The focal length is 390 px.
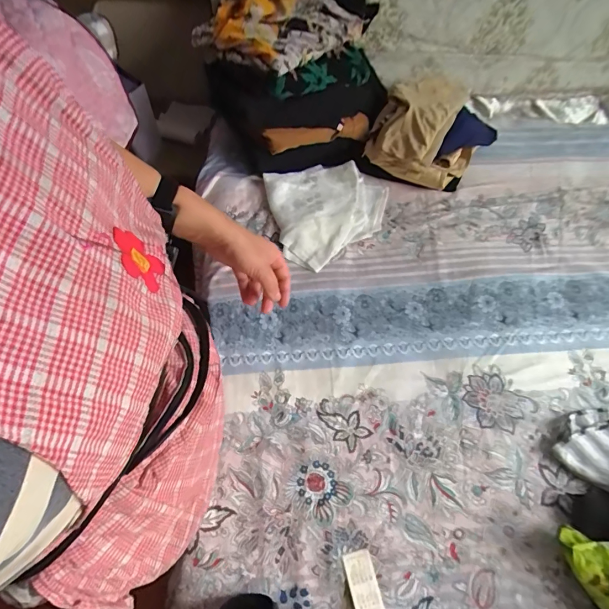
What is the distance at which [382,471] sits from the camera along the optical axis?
641 mm

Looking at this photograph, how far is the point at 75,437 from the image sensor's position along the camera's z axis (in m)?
0.195

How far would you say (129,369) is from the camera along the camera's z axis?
0.230 metres

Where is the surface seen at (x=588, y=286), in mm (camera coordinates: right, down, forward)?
(571, -36, 791)

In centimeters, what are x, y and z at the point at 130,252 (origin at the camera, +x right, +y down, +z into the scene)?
(-11.4, -3.4, 25.9)

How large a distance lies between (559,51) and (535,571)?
1.091 meters

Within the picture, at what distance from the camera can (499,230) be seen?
0.862 m

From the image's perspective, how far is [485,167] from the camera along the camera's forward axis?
3.047 feet

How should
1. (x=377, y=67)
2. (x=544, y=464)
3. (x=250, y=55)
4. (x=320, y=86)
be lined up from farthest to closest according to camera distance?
(x=377, y=67), (x=320, y=86), (x=250, y=55), (x=544, y=464)

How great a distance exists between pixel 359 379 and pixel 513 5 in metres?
0.896

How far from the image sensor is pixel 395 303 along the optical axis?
0.786 m

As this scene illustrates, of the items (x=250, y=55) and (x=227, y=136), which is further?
(x=227, y=136)

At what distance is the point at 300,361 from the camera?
0.737m

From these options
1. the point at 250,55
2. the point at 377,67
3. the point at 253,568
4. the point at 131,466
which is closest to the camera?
the point at 131,466

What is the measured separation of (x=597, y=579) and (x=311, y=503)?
39.1 centimetres

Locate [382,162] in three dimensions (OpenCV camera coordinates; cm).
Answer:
(18.0, -32.8, 91.3)

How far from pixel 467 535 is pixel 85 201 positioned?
659 mm

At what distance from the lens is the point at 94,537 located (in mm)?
315

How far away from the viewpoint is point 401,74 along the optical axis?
40.31 inches

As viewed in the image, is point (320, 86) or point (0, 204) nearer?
point (0, 204)

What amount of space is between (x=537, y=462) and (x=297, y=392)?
1.341ft

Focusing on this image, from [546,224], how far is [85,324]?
0.940m

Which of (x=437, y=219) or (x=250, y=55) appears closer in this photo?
(x=250, y=55)
